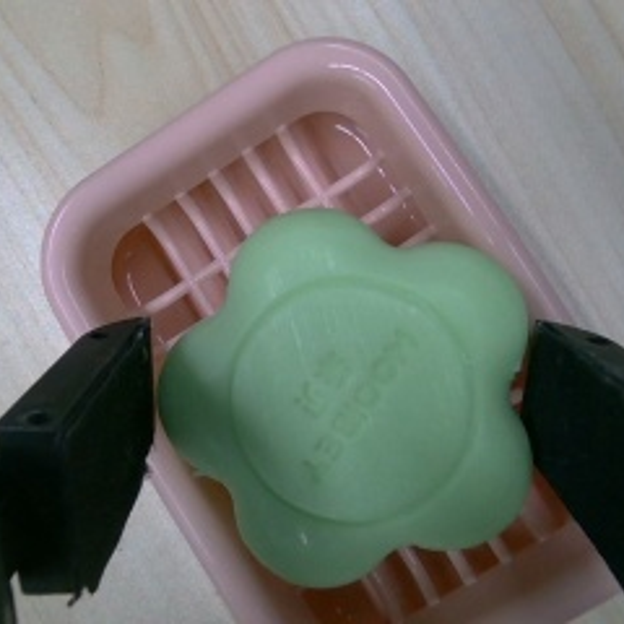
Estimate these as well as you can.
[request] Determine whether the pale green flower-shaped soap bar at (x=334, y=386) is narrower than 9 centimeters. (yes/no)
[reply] yes
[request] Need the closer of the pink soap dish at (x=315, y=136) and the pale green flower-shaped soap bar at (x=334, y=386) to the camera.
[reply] pale green flower-shaped soap bar
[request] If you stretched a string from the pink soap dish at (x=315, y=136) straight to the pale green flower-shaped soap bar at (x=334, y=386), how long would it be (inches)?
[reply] 2.2
